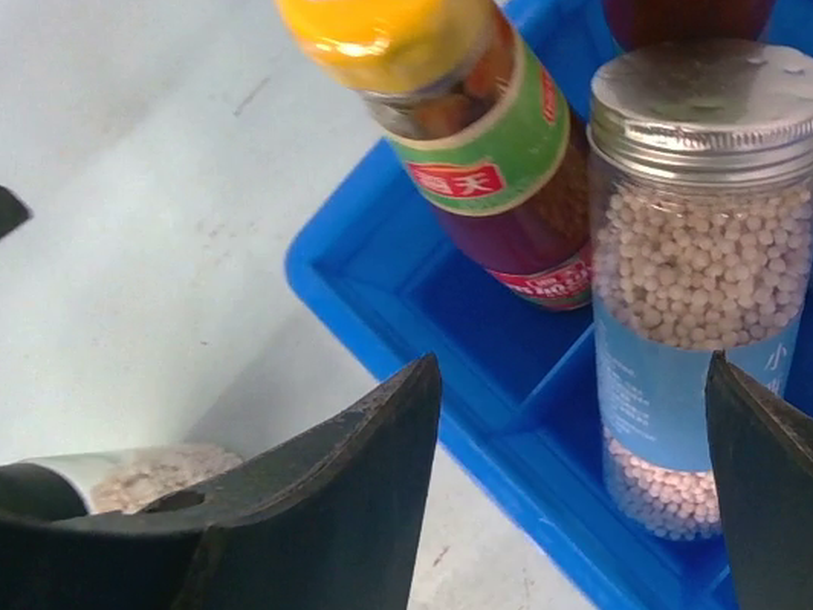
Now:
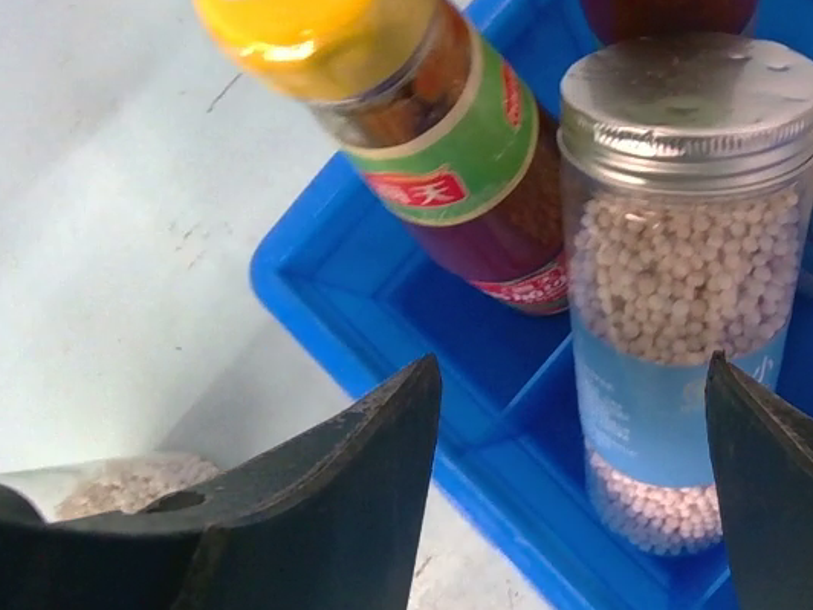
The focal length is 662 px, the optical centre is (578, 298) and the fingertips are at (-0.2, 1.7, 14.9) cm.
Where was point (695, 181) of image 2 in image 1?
[717, 173]
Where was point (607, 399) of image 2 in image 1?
[628, 385]
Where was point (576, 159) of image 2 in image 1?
[606, 154]
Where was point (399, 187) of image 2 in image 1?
[442, 177]
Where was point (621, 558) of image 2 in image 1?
[636, 546]
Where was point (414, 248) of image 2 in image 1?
[441, 242]
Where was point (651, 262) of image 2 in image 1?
[672, 254]
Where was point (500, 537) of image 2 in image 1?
[525, 518]
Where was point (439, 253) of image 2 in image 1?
[470, 244]
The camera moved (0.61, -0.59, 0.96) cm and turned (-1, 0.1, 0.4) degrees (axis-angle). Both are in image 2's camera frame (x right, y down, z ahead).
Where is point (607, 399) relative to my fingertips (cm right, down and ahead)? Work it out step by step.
Match in image 1: (628, 385)
Lens distortion: small
Without the rotation = (628, 385) rotated by (1, -0.1, -0.4) degrees = (627, 373)
Shift in y = 373 - 399 = -26 px
Pixels from centre = 373 - 298 = 75 px
Depth = (focal length · move down - pixels from centre · move ahead) / shift = (662 · (-0.59) - 75 · 0.96) / (-26) = (-390.58 - 72) / (-26) = -462.58 / (-26) = 17.8 cm
Right of the camera = (x - centre x) · depth / focal length = (607 - 578) · 17.8 / 662 = 0.8 cm
Down from the camera = (y - centre y) · depth / focal length = (399 - 298) · 17.8 / 662 = 2.7 cm
From the fingertips = (right, down, depth) - fingertips = (0.8, 2.7, 17.8) - (-0.2, 1.7, 14.9) = (1.0, 1.0, 2.9) cm
Would closing now pinch that exact spot? no
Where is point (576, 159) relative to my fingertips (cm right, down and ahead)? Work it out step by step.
Match in image 1: (606, 154)
Lens distortion: small
Without the rotation = (606, 154) rotated by (1, -0.1, -0.4) degrees = (604, 142)
Shift in x = 604 - 576 = 28 px
Pixels from centre = 604 - 578 = 26 px
Depth = (focal length · move right - pixels from centre · move ahead) / shift = (662 · 0.61 - 26 · 0.96) / 28 = (403.82 - 24.96) / 28 = 378.86 / 28 = 13.5 cm
Right of the camera = (x - centre x) · depth / focal length = (576 - 578) · 13.5 / 662 = 0.0 cm
Down from the camera = (y - centre y) · depth / focal length = (159 - 298) · 13.5 / 662 = -2.8 cm
From the fingertips = (right, down, depth) - fingertips = (0.0, -2.8, 13.5) - (-0.2, 1.7, 14.9) = (0.2, -4.5, -1.4) cm
Would closing now pinch that exact spot? no
